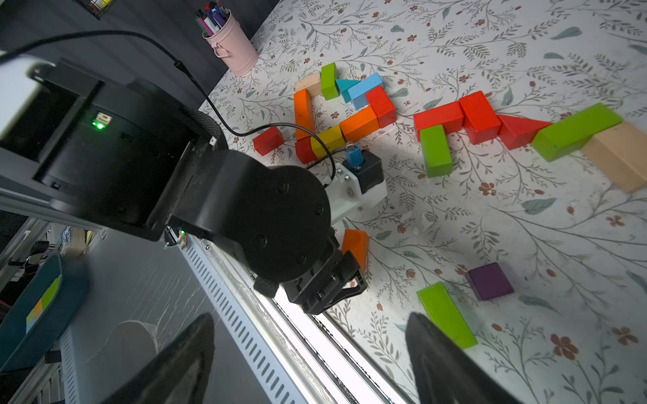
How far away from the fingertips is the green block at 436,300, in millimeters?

Around 210 mm, I'd say.

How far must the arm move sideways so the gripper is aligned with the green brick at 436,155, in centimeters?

From here, 16.4 cm right.

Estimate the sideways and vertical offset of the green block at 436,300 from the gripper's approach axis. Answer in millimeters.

Move 133 mm right and 116 mm down.

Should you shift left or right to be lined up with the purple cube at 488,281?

Looks like right.

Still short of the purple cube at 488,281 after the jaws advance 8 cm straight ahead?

Yep

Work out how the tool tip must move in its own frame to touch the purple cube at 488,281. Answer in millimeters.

Move the gripper 181 mm right, 89 mm down and 113 mm forward.

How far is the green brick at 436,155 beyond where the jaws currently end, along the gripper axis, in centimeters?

23.6 cm forward.

